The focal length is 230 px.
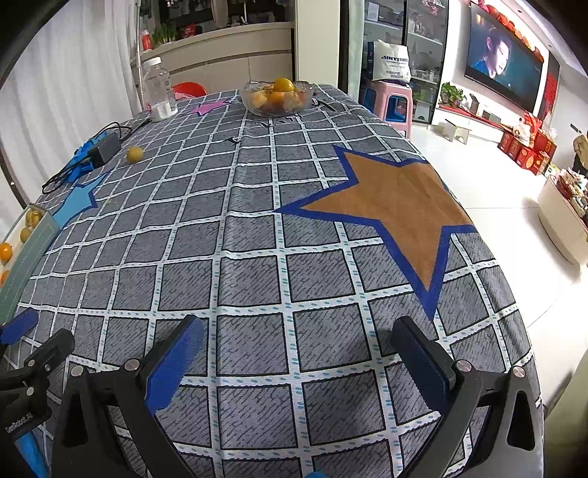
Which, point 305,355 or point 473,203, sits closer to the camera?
point 305,355

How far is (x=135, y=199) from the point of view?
0.194 metres

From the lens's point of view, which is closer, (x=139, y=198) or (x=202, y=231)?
(x=202, y=231)

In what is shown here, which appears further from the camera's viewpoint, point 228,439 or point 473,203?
point 473,203

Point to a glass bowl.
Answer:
(276, 98)

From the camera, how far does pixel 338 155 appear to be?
0.225 m

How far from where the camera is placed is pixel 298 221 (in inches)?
6.46

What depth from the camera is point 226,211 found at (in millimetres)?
171

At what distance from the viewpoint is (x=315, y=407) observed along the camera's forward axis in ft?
0.293

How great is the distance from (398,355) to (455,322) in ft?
0.145

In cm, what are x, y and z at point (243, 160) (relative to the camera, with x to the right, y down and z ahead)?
(-5.7, -9.6, 22.2)

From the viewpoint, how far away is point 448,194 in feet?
0.558

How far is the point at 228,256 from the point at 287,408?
9.9 centimetres

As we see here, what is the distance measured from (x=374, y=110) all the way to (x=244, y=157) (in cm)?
159.8

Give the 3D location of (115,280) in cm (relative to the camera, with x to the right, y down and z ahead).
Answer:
(-13.9, 2.3, 13.2)

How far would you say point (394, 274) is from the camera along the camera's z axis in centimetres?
13.3

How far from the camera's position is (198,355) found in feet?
0.342

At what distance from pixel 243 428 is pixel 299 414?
0.028 meters
